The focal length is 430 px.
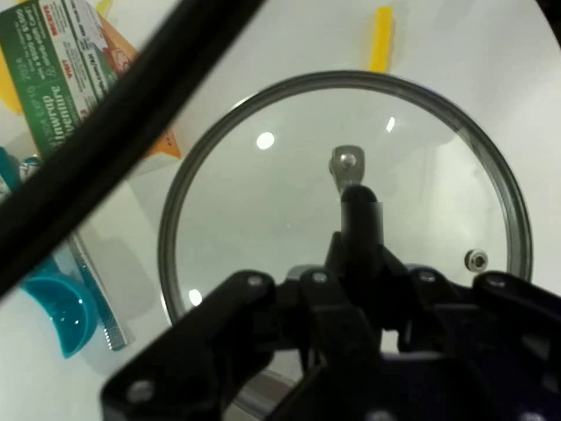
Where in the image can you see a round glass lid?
(257, 204)

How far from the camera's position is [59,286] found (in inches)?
13.20

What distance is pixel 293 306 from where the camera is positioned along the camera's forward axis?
12.2cm

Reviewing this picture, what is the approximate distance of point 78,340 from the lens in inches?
13.05

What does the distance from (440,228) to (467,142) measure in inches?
1.69

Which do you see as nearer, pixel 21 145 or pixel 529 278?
pixel 529 278

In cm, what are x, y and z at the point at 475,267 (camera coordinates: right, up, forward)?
(9.3, -2.7, 20.7)

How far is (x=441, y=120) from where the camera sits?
0.209 meters

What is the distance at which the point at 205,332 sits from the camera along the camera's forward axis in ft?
0.330

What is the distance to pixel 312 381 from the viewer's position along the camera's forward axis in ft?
0.291

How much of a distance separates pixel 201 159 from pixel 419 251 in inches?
4.57

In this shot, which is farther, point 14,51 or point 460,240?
point 14,51

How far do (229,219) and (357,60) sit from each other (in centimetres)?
20.3

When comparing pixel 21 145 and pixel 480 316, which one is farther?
pixel 21 145

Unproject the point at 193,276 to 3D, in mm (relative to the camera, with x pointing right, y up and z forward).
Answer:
(-44, -33, 212)

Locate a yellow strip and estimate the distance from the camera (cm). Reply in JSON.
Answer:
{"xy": [381, 41], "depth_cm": 34.0}

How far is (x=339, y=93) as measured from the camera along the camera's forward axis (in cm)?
21.2

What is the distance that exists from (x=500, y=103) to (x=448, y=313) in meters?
0.299

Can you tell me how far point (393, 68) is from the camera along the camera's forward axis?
34.9 cm
